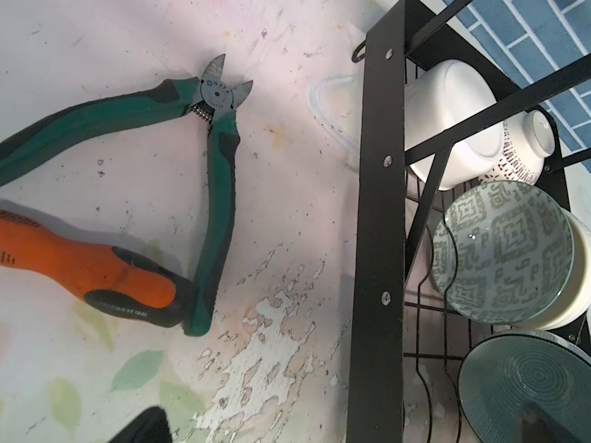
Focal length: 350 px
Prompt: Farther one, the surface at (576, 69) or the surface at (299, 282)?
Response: the surface at (299, 282)

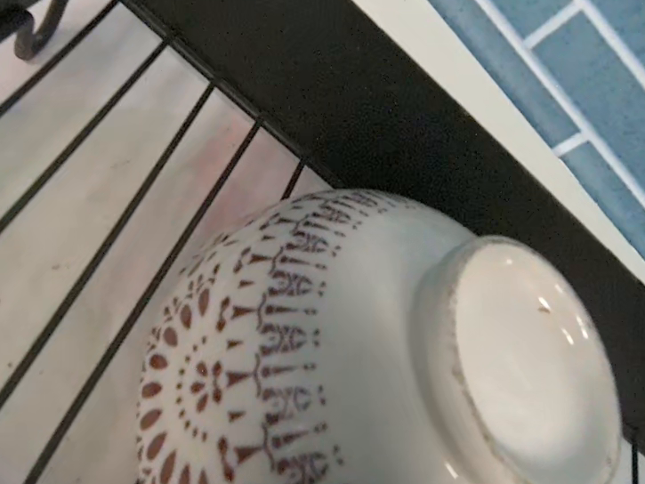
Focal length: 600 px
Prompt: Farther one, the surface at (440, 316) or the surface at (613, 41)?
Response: the surface at (613, 41)

